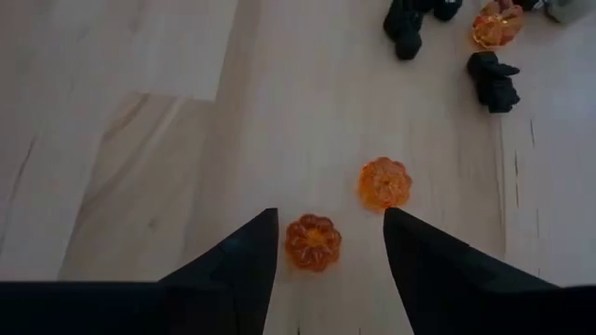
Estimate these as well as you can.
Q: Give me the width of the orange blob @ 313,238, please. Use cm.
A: 2.2 cm
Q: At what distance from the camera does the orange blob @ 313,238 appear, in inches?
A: 4.9 in
